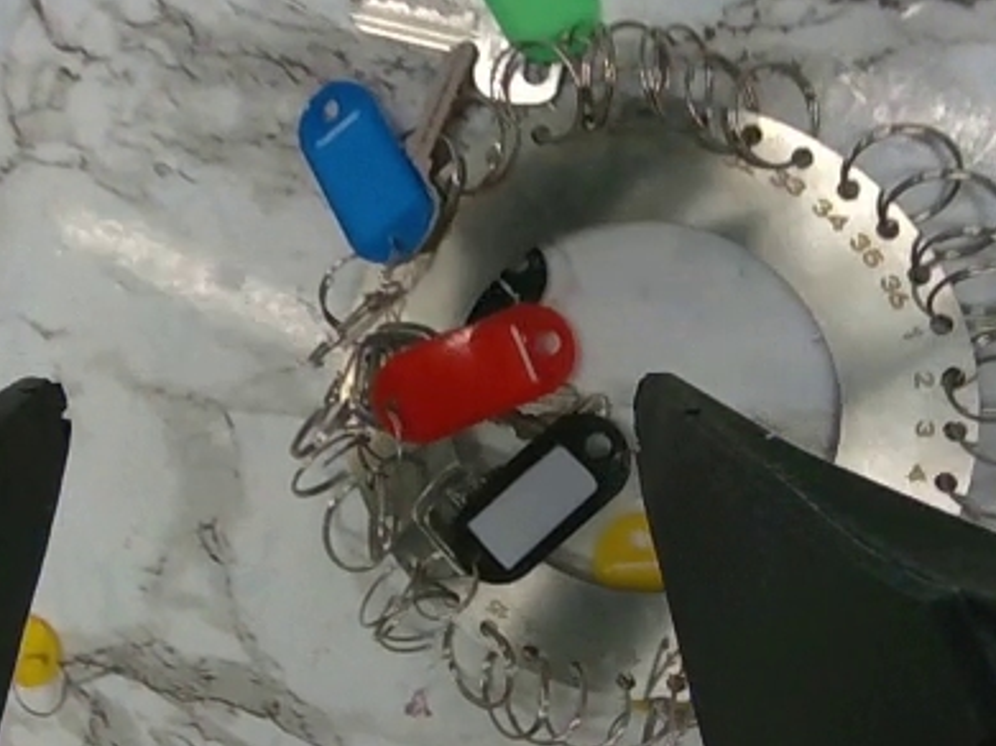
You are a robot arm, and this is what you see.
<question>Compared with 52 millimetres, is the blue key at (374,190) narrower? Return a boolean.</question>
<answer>True</answer>
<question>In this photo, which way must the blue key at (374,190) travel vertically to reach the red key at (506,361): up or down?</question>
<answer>Down</answer>
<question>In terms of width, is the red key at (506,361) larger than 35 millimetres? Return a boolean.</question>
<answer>False</answer>
